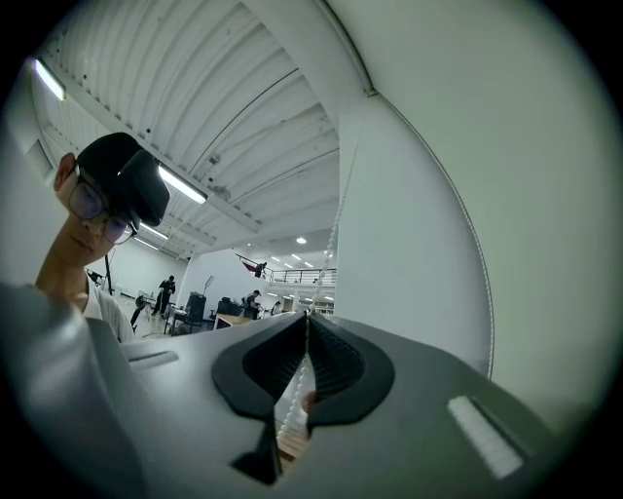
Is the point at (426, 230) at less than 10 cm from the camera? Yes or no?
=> no
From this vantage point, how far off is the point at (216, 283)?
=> 371.9 cm
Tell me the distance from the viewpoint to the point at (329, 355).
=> 7.8 cm
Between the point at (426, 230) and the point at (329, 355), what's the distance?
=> 20.3 cm
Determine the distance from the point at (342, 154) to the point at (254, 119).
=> 108.6 cm
